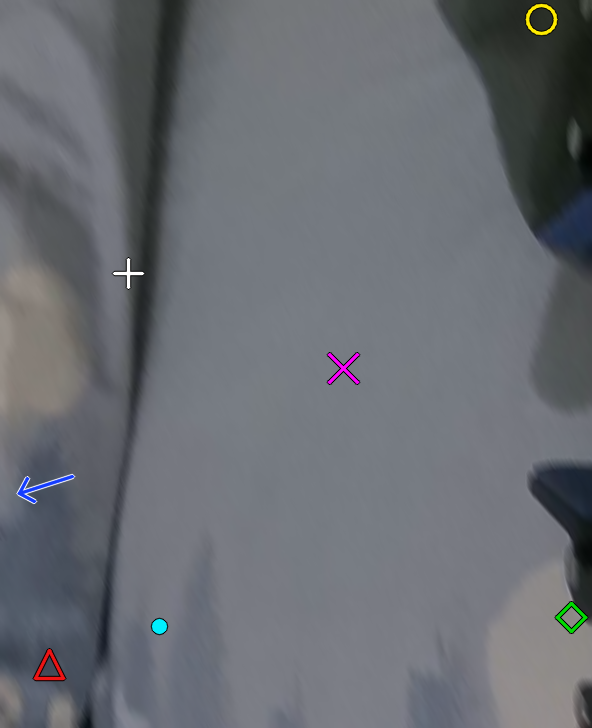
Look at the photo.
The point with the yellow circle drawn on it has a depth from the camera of 176 millimeters.
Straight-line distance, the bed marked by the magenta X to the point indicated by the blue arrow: 209 millimeters.
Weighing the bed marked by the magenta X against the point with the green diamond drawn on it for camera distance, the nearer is the point with the green diamond drawn on it.
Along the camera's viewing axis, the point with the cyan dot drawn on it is 320 millimeters out.
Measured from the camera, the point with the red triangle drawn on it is 341 millimeters away.
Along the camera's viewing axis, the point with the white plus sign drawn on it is 360 millimeters out.
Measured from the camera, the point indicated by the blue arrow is 330 millimeters away.
